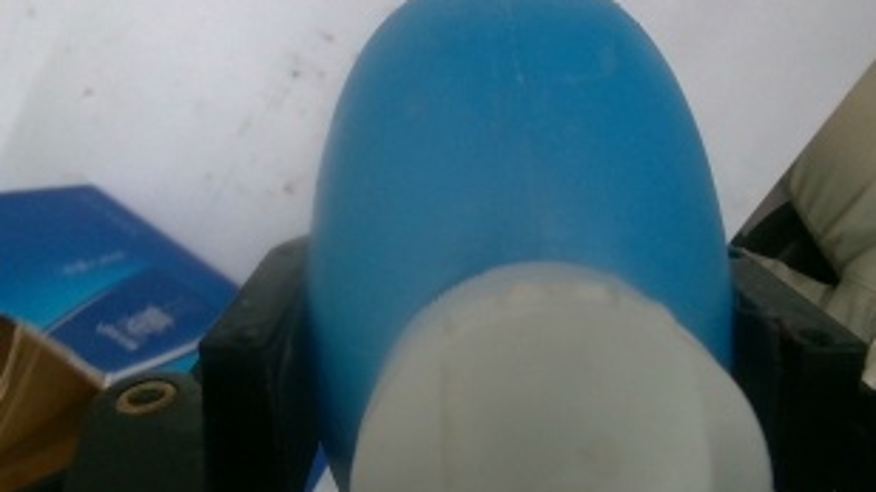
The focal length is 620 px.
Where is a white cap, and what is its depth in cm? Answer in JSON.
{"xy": [558, 456], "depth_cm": 5.3}
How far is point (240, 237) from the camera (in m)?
0.42
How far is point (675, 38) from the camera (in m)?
0.37
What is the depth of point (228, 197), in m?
0.42
